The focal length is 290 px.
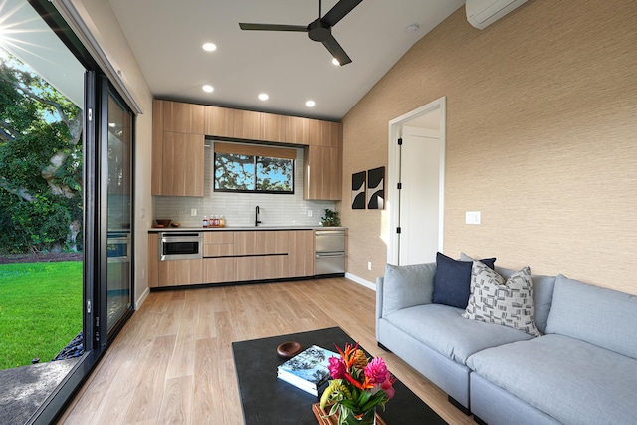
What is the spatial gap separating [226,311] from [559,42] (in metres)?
3.96

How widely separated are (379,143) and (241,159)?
2.40 metres

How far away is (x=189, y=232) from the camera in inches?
167

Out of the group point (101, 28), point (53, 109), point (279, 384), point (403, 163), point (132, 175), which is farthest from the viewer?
point (403, 163)

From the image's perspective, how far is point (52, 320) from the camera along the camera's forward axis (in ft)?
6.71

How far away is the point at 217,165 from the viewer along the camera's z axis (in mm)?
4930

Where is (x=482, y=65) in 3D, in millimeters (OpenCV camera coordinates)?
(1581, -1423, 2771)

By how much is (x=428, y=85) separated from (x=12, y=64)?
3.56 meters

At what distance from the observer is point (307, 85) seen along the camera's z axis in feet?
14.2

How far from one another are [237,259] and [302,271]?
110 cm

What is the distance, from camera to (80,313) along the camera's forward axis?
2314 mm

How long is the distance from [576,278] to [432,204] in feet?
7.50

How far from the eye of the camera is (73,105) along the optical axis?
6.63 ft

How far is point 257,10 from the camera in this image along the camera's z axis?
287cm

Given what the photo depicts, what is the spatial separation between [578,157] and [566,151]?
0.09m

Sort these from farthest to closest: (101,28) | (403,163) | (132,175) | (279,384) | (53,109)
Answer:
(403,163) → (132,175) → (101,28) → (53,109) → (279,384)

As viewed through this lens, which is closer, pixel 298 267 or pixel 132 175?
pixel 132 175

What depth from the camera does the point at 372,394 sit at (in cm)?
87

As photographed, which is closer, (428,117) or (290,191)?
(428,117)

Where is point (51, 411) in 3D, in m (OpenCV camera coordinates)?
(-1.46, 1.09, 1.57)

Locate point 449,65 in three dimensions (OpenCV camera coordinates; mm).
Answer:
(1434, -1614, 3145)

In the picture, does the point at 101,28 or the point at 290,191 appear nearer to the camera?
the point at 101,28

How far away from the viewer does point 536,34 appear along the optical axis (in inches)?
91.2
